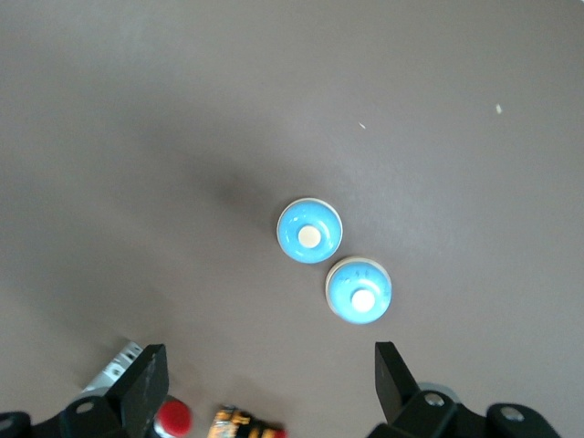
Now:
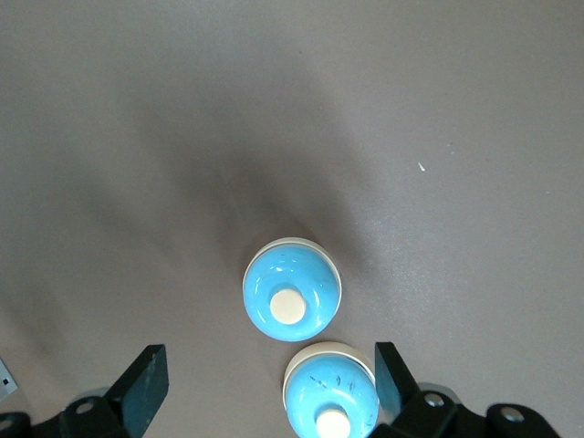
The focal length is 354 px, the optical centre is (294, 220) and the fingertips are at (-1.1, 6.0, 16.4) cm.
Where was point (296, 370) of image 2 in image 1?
[330, 279]
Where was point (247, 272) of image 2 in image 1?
[278, 229]
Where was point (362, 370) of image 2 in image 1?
[370, 264]
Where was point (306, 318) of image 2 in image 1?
[323, 240]
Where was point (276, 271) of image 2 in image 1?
[294, 220]
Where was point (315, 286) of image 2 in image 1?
[321, 219]
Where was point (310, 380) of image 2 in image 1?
[341, 279]
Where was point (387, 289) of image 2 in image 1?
[370, 210]
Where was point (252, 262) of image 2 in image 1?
[278, 223]
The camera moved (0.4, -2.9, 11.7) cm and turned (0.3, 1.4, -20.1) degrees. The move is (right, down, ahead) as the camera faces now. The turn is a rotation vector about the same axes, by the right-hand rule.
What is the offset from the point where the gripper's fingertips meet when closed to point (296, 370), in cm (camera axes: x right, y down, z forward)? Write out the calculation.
Match in image 1: (330, 279)
Lens distortion: small
Without the rotation = (330, 279) rotated by (-0.3, -1.4, 20.1) degrees = (299, 288)
Disparity in y = 288 − 370 = -82 px
Pixels from centre = 288 − 220 = 68 px
Depth = (focal length × move down − pixels from centre × move ahead) / disparity = (354 × (-2.9) − 68 × 11.7) / (-82) = (-1026.6 − 795.6) / (-82) = -1822.2 / (-82) = 22.2 cm
Right of the camera = (x − centre x) × depth / focal length = (296 − 294) × 22.2 / 354 = 0.1 cm
Down from the camera = (y − centre y) × depth / focal length = (370 − 220) × 22.2 / 354 = 9.4 cm
Offset = (right, down, depth) − fingertips = (0.1, 9.4, 22.2) − (-1.1, 6.0, 16.4) = (1.2, 3.4, 5.8) cm
If I closed now, would that point be between the fingertips? no
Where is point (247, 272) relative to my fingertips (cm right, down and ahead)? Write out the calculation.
Match in image 1: (278, 229)
Lens distortion: small
Without the rotation = (278, 229) rotated by (-0.3, -1.4, 20.1) degrees = (267, 223)
Disparity in y = 223 − 272 = -49 px
Pixels from centre = 223 − 220 = 3 px
Depth = (focal length × move down − pixels from centre × move ahead) / disparity = (354 × (-2.9) − 3 × 11.7) / (-49) = (-1026.6 − 35.1) / (-49) = -1061.7 / (-49) = 21.7 cm
Right of the camera = (x − centre x) × depth / focal length = (247 − 294) × 21.7 / 354 = -2.9 cm
Down from the camera = (y − centre y) × depth / focal length = (272 − 220) × 21.7 / 354 = 3.2 cm
Offset = (right, down, depth) − fingertips = (-2.9, 3.2, 21.7) − (-1.1, 6.0, 16.4) = (-1.8, -2.8, 5.3) cm
If I closed now, would that point be between the fingertips? no
